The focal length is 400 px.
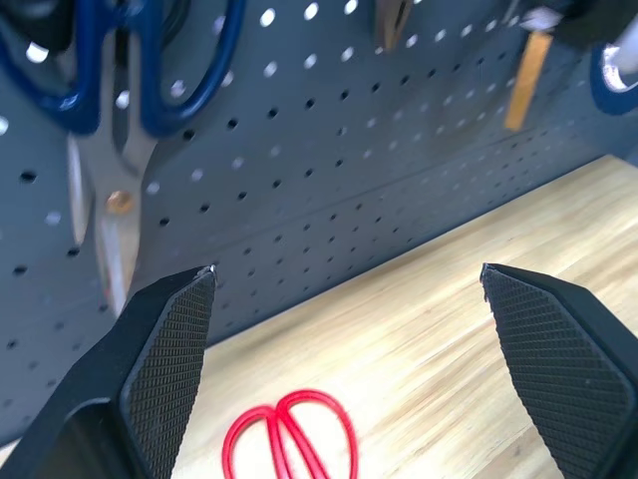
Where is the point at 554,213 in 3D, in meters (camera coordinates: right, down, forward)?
(0.276, -0.033, 0.457)

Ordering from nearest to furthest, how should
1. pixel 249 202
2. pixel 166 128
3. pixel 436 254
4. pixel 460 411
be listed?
1. pixel 166 128
2. pixel 249 202
3. pixel 460 411
4. pixel 436 254

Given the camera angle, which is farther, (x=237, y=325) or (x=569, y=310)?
(x=237, y=325)

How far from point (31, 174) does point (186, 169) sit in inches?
2.56

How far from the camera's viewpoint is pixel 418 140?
0.293 metres

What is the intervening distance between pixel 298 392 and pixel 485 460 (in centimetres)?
13.7

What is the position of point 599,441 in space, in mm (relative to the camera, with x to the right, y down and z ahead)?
(46, 33, 64)

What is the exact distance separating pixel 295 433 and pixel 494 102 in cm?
29.1

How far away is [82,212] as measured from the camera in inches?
6.16

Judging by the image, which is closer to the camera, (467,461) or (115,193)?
(115,193)

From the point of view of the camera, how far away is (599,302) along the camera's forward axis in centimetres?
7.4

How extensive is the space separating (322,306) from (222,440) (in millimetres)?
132

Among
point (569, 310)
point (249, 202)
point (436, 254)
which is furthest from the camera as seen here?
point (436, 254)

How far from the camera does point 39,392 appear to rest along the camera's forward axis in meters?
0.251

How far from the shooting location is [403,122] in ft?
0.880

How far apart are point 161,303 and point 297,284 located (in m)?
0.260

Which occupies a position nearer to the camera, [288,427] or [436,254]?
[288,427]

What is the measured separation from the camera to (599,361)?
0.064m

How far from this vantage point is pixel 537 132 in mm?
397

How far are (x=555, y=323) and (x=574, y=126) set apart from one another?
0.461m

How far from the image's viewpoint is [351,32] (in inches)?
7.65

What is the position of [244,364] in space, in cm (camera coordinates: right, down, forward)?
(-5.7, 9.5, 30.3)

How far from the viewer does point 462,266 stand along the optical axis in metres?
0.391
